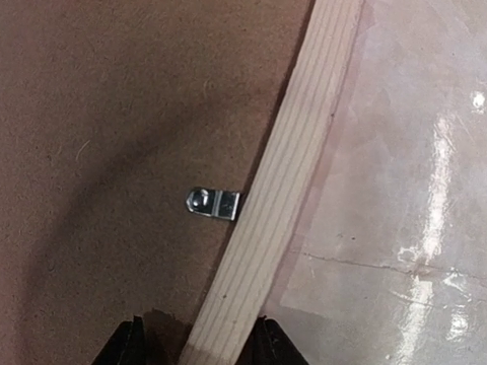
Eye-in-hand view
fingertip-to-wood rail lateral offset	Right: 0.03 m
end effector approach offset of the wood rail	0.03 m
